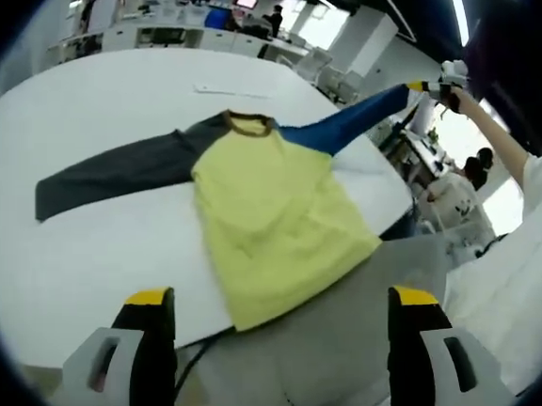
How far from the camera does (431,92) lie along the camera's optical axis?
1.083ft

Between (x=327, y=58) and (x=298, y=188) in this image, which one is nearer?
(x=298, y=188)

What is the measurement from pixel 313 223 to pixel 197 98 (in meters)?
0.45

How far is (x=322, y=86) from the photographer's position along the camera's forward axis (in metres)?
3.17

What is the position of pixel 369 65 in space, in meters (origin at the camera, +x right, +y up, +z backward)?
(2.137, 3.093, -3.259)

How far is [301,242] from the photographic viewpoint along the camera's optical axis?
0.32 m

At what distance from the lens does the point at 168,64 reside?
1.869ft

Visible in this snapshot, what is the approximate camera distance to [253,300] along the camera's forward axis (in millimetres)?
230

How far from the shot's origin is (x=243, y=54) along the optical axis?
6.539ft

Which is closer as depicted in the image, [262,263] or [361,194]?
[262,263]

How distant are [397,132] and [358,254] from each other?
83.9 centimetres

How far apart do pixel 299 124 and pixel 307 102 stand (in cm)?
26.2

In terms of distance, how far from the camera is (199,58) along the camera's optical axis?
0.70 metres

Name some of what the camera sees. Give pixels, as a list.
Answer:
- desk (85,257)

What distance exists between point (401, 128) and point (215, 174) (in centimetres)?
99.5

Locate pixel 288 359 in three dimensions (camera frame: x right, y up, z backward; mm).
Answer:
(20, -203, -200)

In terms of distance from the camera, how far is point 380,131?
7.247ft

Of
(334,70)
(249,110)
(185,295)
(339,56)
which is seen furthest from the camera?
(339,56)
